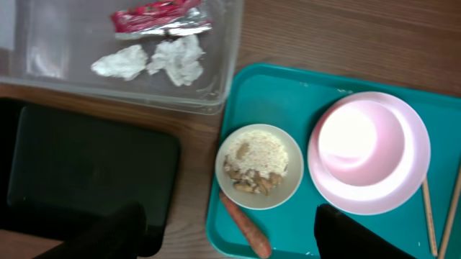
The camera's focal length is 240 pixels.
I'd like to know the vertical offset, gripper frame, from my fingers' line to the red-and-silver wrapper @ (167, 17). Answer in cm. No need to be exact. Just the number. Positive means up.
+7
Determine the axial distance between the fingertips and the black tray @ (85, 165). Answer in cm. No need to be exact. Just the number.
23
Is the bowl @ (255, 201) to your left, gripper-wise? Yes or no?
no
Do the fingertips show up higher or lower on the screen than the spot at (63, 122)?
lower
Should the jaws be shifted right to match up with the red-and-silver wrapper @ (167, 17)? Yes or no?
no
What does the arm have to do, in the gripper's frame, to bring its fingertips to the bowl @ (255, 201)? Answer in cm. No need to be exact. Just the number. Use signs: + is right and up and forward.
+4, -17, +19
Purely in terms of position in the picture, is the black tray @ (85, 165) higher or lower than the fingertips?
higher
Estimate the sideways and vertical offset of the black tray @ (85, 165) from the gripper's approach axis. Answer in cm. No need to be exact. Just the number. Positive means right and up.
-23, -14
